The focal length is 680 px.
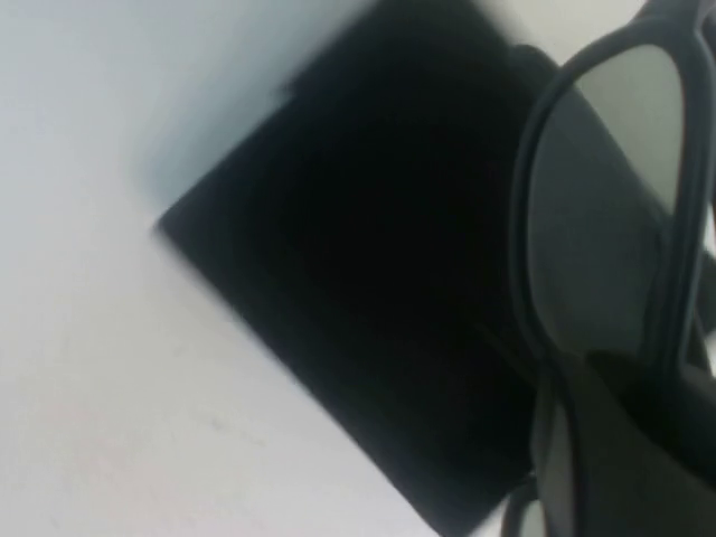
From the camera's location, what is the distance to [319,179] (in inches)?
10.37

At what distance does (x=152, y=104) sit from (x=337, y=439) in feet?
0.515

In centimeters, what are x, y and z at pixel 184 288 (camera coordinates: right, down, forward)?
(-7.2, 0.2, 28.7)

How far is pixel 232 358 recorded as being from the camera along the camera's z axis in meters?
0.284

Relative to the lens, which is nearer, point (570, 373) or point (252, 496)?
point (570, 373)

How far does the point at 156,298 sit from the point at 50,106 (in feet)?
0.304

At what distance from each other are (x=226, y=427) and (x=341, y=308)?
0.074 meters

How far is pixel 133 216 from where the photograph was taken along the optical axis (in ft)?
0.947

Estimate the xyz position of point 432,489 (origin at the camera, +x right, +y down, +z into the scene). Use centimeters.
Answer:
(2.9, 7.9, 26.2)

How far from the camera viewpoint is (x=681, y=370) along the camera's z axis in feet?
0.353

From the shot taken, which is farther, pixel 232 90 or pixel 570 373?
pixel 232 90

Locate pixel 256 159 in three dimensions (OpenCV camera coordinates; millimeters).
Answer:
(-39, -49, 270)

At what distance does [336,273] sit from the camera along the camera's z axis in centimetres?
26.2

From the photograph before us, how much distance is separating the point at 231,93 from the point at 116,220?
0.238 ft

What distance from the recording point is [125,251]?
0.954ft

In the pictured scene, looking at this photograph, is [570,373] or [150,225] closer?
[570,373]

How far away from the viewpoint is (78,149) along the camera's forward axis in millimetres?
289

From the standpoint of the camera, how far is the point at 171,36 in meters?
0.279

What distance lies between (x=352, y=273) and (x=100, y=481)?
0.476 ft

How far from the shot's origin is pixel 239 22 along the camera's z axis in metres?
0.280
